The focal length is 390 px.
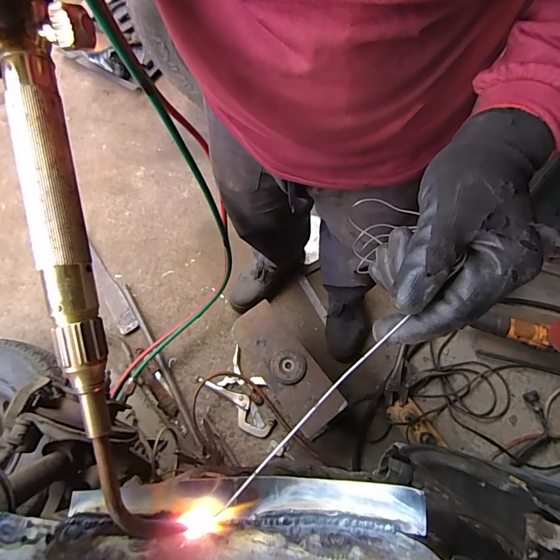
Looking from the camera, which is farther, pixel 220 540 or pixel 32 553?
pixel 220 540

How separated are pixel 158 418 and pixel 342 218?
0.807m

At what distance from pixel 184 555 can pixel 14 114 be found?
287 millimetres

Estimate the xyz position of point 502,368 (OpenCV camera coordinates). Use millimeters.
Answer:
(669, 262, 1179)

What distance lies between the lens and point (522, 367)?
118.6cm

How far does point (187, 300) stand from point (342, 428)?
62.0 centimetres

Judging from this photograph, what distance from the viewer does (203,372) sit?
1.214 metres

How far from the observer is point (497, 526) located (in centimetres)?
34.7

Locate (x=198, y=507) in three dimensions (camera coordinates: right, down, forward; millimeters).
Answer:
(-54, 150, 273)

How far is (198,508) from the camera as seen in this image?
0.273 metres

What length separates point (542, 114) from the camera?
241 mm

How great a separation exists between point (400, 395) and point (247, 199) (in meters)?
0.745

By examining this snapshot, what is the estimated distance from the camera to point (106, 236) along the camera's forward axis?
1.431m

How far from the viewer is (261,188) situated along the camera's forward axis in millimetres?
690

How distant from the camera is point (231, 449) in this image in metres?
1.156

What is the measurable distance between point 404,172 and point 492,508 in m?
0.362

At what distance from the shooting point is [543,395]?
3.750 ft

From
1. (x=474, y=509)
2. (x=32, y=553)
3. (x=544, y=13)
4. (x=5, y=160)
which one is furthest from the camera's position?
(x=5, y=160)

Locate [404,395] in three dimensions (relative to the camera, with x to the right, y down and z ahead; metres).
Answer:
(0.356, 0.327, 1.135)

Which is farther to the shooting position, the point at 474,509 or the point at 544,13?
the point at 474,509

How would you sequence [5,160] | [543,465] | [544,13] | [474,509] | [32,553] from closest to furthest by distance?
[32,553] < [544,13] < [474,509] < [543,465] < [5,160]

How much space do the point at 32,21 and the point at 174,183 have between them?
1304 mm

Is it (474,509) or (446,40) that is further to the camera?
(474,509)
